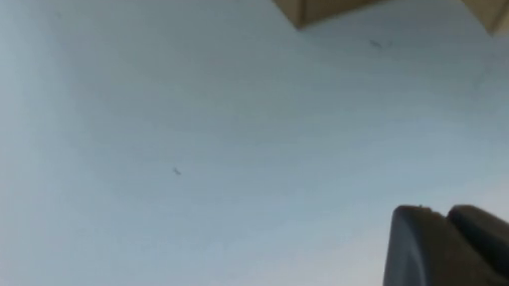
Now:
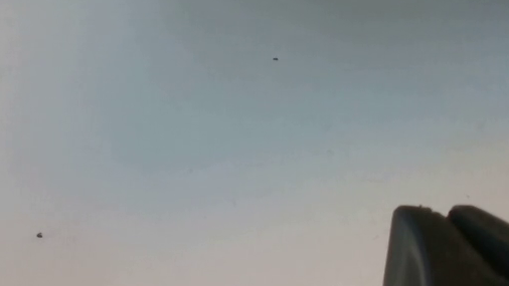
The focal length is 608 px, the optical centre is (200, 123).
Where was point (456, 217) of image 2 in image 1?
on the gripper
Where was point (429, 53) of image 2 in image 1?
[314, 154]
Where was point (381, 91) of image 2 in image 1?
[276, 203]
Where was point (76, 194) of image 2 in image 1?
out of view
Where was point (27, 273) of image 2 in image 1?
out of view
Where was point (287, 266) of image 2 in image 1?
out of view
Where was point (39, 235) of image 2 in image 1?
out of view
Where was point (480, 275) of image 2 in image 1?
on the gripper
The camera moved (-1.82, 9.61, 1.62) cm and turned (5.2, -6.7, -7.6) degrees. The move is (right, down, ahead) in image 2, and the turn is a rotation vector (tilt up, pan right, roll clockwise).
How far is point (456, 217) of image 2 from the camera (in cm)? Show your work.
Match in image 1: it moves with the camera, so can't triangulate
Depth by eye ≈ 11.3 cm
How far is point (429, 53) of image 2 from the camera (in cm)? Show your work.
Match in image 1: (314, 154)
Lens distortion: small
Corrected for the turn = (314, 154) rotated by (-5.2, 6.7, 7.6) degrees = (382, 232)
Disparity in y = 232 - 53 = 179 px
Pixels from centre = 232 - 123 = 109 px
Depth = (focal length · move down - pixels from centre · move ahead) / disparity = (608 · 9.61 - 109 · 1.62) / 179 = (5842.88 - 176.58) / 179 = 5666.3 / 179 = 31.7 cm
